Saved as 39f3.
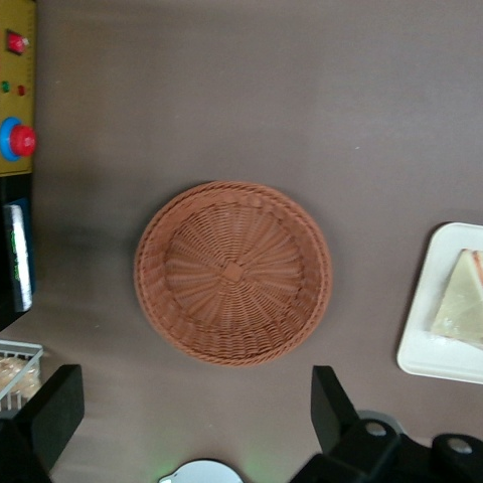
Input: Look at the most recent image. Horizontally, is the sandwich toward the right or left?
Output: right
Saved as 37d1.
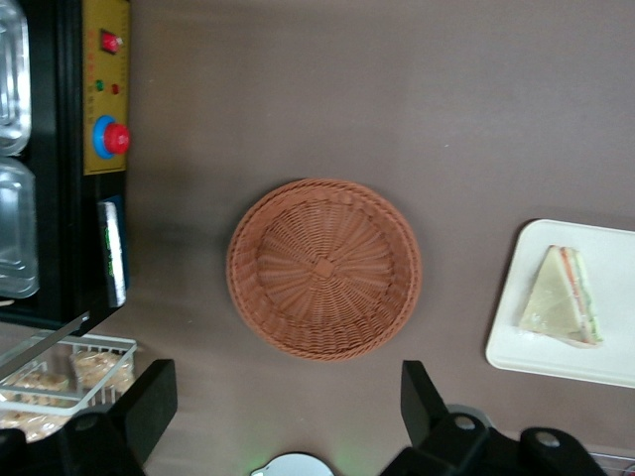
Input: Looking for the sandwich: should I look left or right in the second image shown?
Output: right
